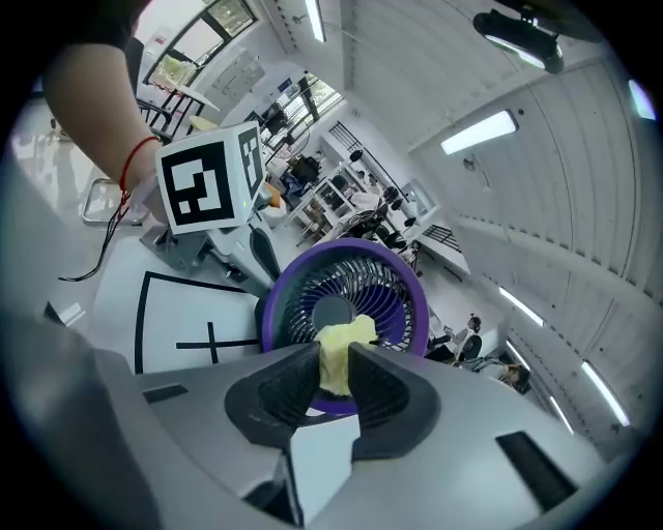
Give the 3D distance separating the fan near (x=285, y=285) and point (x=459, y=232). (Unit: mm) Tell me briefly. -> Approximately 4566 millimetres.
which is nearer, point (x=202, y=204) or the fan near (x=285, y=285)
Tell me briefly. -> Looks like point (x=202, y=204).
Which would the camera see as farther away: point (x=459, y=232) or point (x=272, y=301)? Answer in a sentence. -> Point (x=459, y=232) is more distant.
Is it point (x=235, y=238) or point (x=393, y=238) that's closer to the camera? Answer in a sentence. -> Point (x=235, y=238) is the nearer one.
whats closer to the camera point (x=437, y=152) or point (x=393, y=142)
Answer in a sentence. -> Point (x=437, y=152) sits closer.
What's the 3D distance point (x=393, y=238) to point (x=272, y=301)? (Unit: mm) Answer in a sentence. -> The distance is about 3104 millimetres.
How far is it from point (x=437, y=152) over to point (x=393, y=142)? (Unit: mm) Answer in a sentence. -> My estimate is 1102 millimetres.
